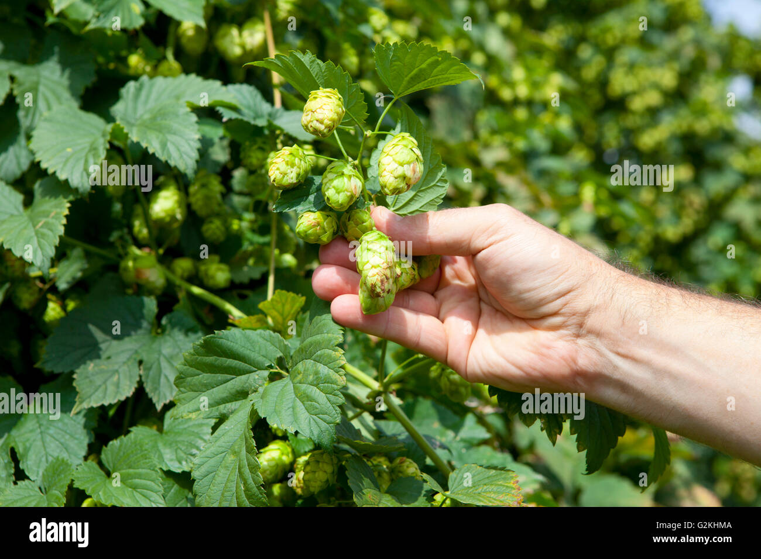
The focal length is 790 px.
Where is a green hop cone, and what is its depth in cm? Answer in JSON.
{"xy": [377, 263], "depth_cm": 41.6}
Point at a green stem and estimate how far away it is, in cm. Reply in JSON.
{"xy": [400, 417], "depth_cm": 49.9}
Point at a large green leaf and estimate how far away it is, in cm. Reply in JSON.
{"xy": [118, 349], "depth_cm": 49.8}
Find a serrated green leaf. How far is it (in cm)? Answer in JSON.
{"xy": [309, 383], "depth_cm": 42.8}
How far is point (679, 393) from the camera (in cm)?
48.3
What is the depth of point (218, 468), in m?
0.43
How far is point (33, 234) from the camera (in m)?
0.47
